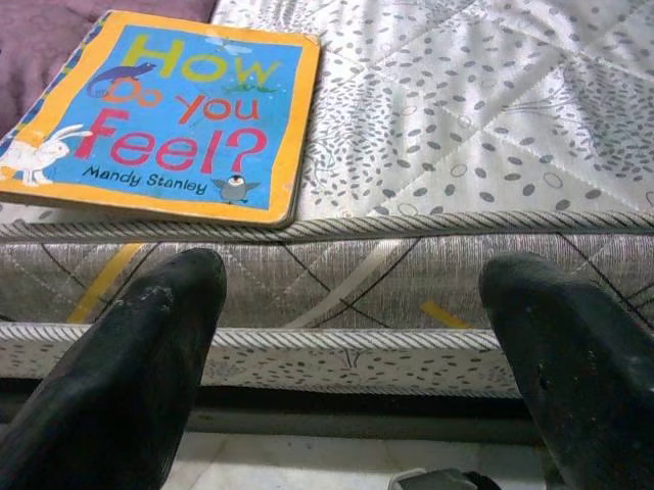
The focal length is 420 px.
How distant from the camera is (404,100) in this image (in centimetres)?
27.3

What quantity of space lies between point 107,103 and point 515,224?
0.251 meters

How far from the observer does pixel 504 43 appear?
0.962 ft

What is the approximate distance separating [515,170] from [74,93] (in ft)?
0.894

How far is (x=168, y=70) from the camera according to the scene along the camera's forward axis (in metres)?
0.283

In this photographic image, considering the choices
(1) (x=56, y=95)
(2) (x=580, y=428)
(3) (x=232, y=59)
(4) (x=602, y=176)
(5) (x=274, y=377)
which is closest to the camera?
(2) (x=580, y=428)

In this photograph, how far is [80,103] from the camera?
0.256 m

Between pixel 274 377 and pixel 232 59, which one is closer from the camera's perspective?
pixel 232 59

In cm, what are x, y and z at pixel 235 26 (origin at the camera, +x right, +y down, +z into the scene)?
(-8.1, -19.1, 35.7)

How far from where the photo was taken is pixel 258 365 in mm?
315

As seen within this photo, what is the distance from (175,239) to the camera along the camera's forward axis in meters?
0.228

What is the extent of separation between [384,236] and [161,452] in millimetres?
164

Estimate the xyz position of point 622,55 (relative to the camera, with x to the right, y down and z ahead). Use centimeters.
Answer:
(19.3, -12.5, 27.0)

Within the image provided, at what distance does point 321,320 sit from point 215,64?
7.63 inches

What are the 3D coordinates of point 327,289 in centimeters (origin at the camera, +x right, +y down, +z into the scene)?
(-0.1, 2.4, 22.8)

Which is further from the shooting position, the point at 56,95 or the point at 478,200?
the point at 56,95

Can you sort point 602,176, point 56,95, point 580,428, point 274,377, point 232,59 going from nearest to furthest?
1. point 580,428
2. point 602,176
3. point 56,95
4. point 232,59
5. point 274,377

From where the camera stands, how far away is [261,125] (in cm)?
25.9

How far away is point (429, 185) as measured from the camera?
0.230 meters

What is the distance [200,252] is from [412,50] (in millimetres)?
268

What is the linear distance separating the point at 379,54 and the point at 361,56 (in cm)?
1.4

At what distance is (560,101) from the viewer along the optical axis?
25.2cm

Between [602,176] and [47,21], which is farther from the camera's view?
[47,21]
